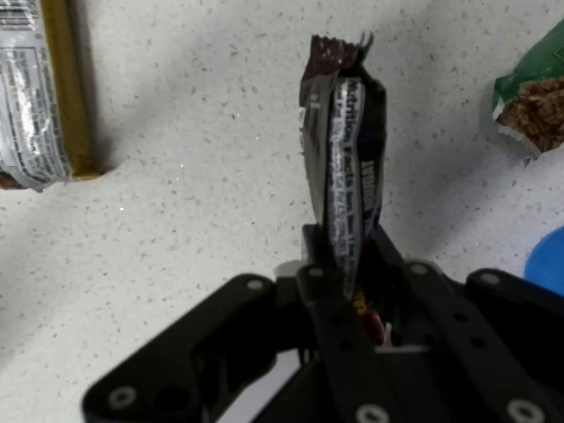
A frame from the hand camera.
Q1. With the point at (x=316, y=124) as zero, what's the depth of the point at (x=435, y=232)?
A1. Approx. 10.3 centimetres

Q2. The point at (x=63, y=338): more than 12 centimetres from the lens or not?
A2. Yes

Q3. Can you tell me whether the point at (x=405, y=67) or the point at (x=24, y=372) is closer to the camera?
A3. The point at (x=405, y=67)

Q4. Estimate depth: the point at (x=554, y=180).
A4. Approx. 23.6 centimetres

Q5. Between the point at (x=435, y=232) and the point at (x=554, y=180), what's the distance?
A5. Approx. 6.7 centimetres

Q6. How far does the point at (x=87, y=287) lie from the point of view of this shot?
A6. Approx. 23.9 centimetres

